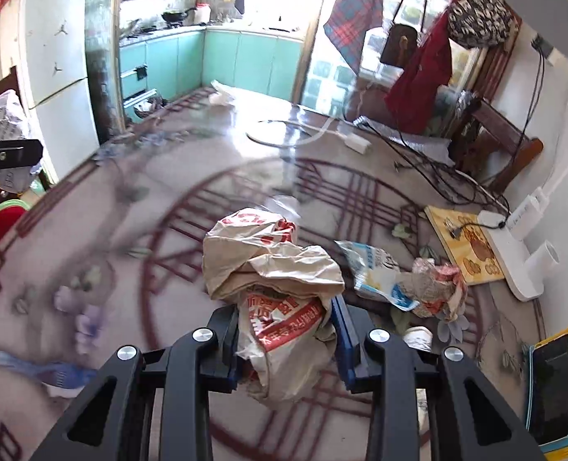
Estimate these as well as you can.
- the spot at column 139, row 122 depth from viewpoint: 43.1 cm
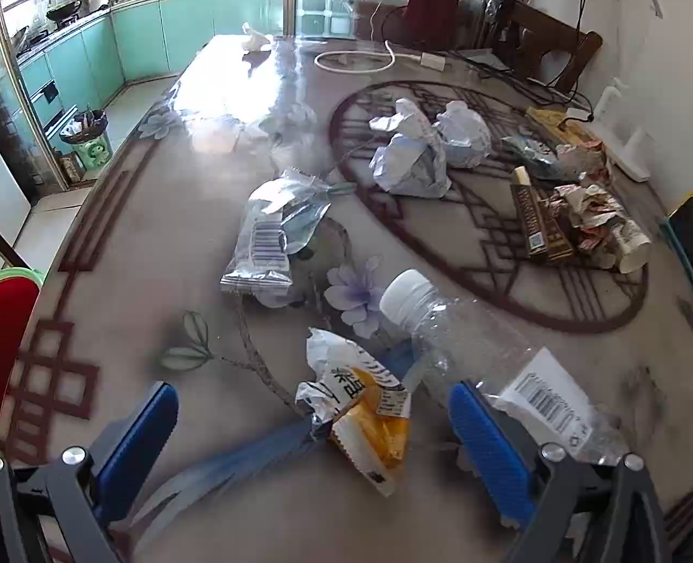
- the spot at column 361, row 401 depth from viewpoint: 14.4 cm
